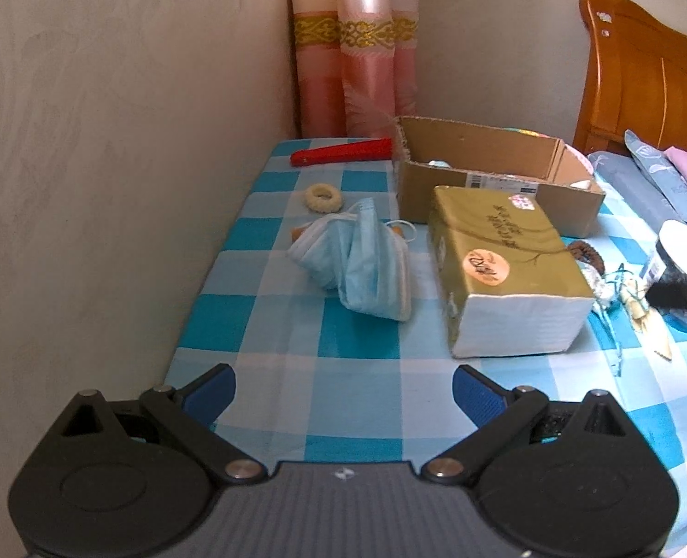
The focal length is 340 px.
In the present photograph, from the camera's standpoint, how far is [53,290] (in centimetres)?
11.5

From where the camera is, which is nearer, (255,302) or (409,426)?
(409,426)

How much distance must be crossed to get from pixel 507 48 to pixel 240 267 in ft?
3.864

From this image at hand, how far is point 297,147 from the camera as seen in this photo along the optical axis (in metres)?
0.504

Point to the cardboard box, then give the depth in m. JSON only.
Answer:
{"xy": [495, 180], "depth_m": 0.289}

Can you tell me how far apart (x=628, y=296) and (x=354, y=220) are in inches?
10.14

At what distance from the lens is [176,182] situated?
0.758 feet

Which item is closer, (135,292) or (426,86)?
(135,292)

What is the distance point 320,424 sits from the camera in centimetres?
19.0

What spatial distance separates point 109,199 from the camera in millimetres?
155

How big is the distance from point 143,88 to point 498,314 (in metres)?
0.263

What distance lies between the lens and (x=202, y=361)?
22.5 centimetres

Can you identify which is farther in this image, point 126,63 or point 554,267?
point 554,267

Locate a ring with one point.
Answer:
(324, 197)

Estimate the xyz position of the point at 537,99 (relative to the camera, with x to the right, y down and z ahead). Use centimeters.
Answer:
(71.1, -66.7, 98.7)

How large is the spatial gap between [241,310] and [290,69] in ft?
1.669

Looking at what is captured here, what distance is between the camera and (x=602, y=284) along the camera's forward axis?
0.774 feet

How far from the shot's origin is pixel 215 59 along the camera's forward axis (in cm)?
26.2

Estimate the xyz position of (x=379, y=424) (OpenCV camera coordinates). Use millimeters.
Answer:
(21, 86, 189)
